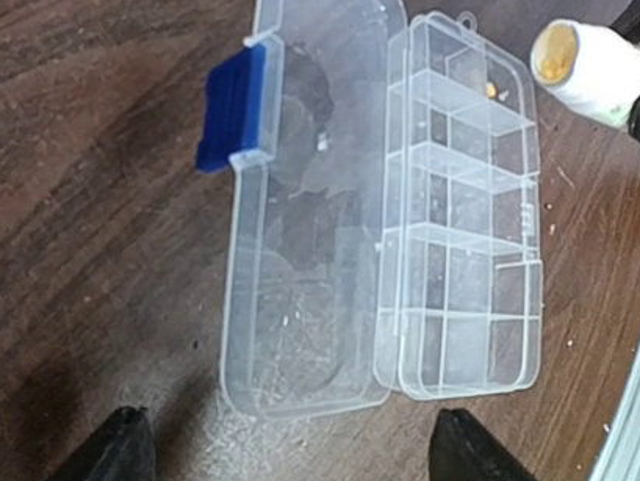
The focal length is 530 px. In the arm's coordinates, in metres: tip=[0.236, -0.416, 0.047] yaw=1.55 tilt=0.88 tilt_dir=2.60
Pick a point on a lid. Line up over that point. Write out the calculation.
Lid: at (299, 102)
Where the gripper would land: (216, 410)
Error right in the picture ≈ 0.005 m
Error up in the picture ≈ 0.072 m
Picture right, in the arm's axes = (cos(yaw), sin(yaw)) = (cos(1.55), sin(1.55)) = (0.021, 1.000)
Picture up, in the arm's axes = (-sin(yaw), cos(yaw)) = (-1.000, 0.021)
Move = error right × picture right + error up × picture up = 0.005 × (0.021, 1.000) + 0.072 × (-1.000, 0.021) = (-0.072, 0.007) m
New position = tip + move = (0.236, -0.416) + (-0.072, 0.007) = (0.164, -0.409) m
Length of the move = √((-0.072)² + 0.007²) = 0.072 m
Lined up to begin with (within 0.02 m)? 0.072 ≥ 0.02, so no
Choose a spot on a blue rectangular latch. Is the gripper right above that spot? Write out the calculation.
Blue rectangular latch: at (233, 90)
Where the gripper would land: (216, 410)
Error right in the picture ≈ -0.012 m (measured in the arm's xy plane; from this camera angle, the point appears right of the landing spot)
Error up in the picture ≈ 0.071 m
Picture right, in the arm's axes = (cos(yaw), sin(yaw)) = (cos(1.55), sin(1.55)) = (0.021, 1.000)
Picture up, in the arm's axes = (-sin(yaw), cos(yaw)) = (-1.000, 0.021)
Move = error right × picture right + error up × picture up = -0.012 × (0.021, 1.000) + 0.071 × (-1.000, 0.021) = (-0.071, -0.011) m
New position = tip + move = (0.236, -0.416) + (-0.071, -0.011) = (0.165, -0.427) m
Length of the move = √((-0.071)² + (-0.011)²) = 0.072 m
Lined up (within 0.02 m)? 0.072 ≥ 0.02, so no
